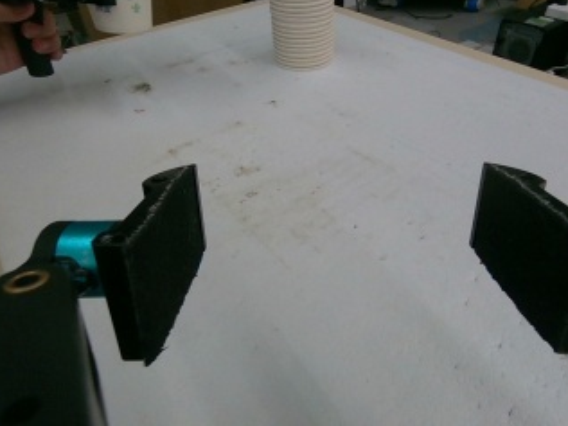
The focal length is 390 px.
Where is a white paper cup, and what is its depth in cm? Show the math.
Location: (126, 17)
Edge pixels: (90, 14), (151, 14)
Span in pixels = 151 - 90 = 61 px
Real span ~ 5.4 cm
Depth = focal length * real span / span in pixels = 390 * 5.4 / 61 = 34.5 cm
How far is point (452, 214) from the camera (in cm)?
27.3
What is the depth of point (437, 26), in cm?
241.3
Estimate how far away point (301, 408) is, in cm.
18.3
